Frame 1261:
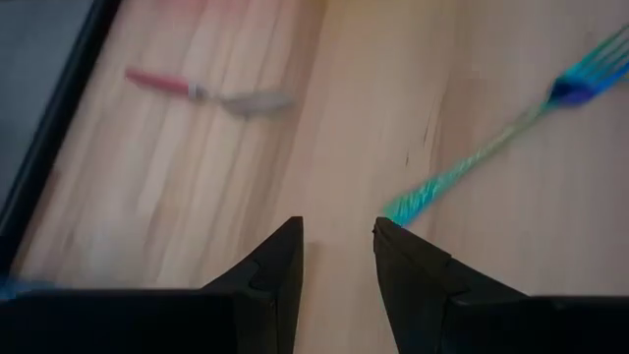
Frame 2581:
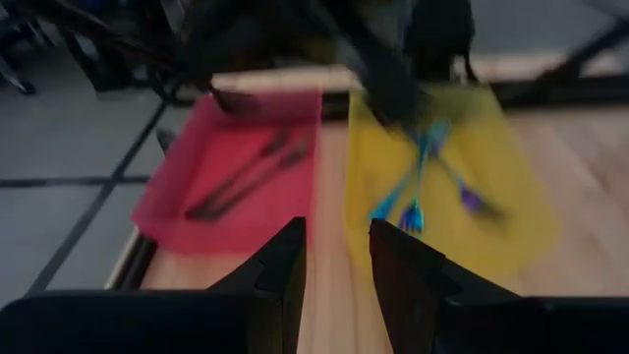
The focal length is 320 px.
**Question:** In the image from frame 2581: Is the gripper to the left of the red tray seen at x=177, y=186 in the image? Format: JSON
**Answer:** {"estimate": false}

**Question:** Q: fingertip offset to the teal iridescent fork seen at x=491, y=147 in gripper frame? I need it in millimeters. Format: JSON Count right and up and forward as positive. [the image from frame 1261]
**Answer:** {"right_mm": 111, "up_mm": 1, "forward_mm": 118}

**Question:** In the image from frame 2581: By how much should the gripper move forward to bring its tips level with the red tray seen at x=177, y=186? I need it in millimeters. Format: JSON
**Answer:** {"estimate_mm": 275}

